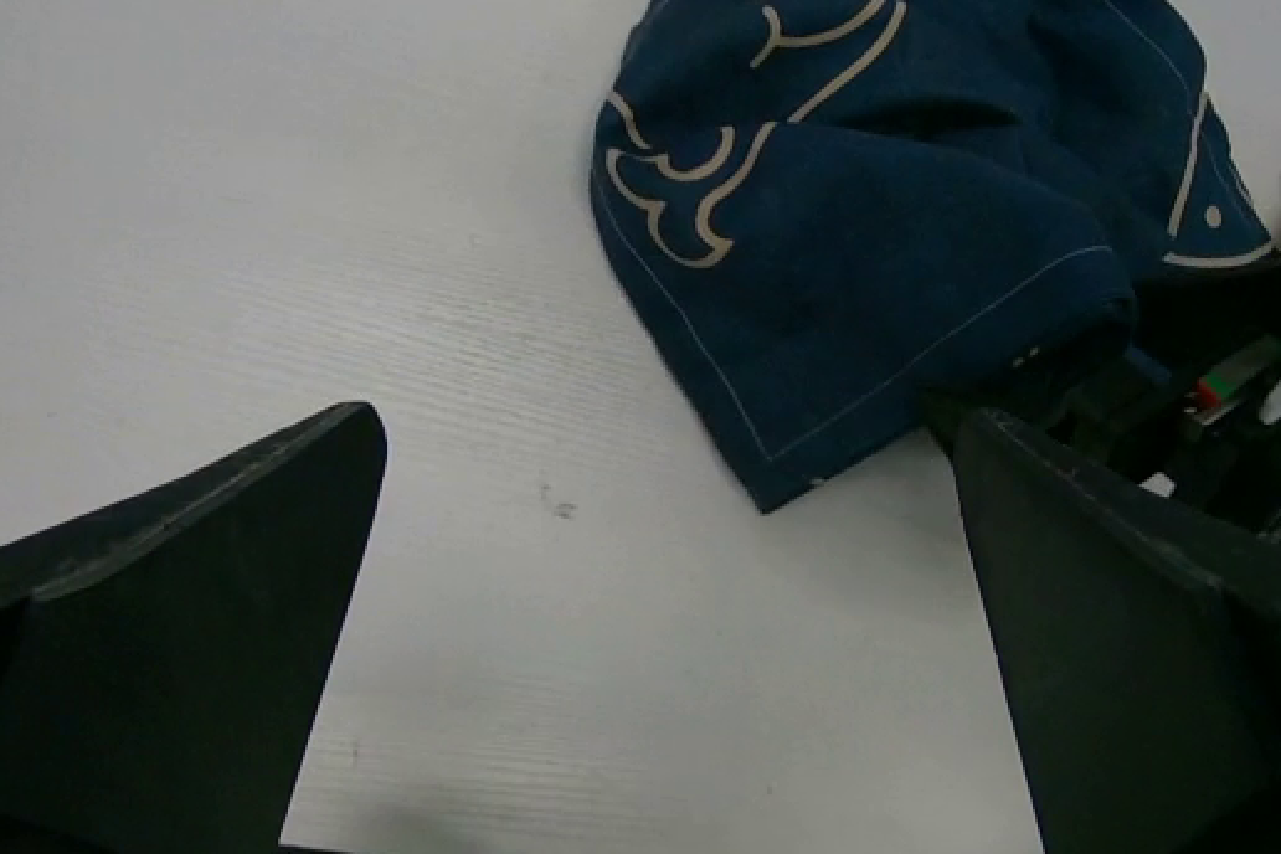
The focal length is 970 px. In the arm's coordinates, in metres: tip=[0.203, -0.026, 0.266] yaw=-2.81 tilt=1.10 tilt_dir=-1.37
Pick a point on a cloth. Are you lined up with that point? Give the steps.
Cloth: at (917, 125)
Where the gripper would land if it went straight down: (532, 478)
Offset right in the image ≈ 0.159 m
Offset up in the image ≈ 0.155 m
Image right, in the arm's axes = (cos(yaw), sin(yaw)) = (cos(-2.81), sin(-2.81)) = (-0.946, -0.326)
Image up, in the arm's axes = (-sin(yaw), cos(yaw)) = (0.326, -0.946)
Move = offset right × image right + offset up × image up = 0.159 × (-0.946, -0.326) + 0.155 × (0.326, -0.946) = (-0.100, -0.198) m
New position = tip + move = (0.203, -0.026) + (-0.100, -0.198) = (0.103, -0.224) m
Length of the move = √((-0.100)² + (-0.198)²) = 0.222 m
Lined up (within 0.02 m)? 0.222 ≥ 0.02, so no
